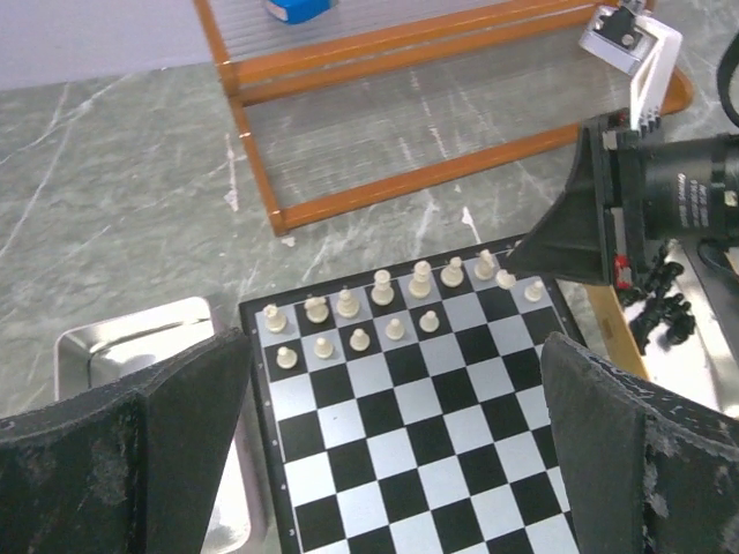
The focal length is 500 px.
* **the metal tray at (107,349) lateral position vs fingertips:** left 25 centimeters
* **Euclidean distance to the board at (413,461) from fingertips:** 26 centimeters
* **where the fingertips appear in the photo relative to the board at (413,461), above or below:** above
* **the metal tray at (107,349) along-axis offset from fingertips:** 13 centimeters
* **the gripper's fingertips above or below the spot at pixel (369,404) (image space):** above
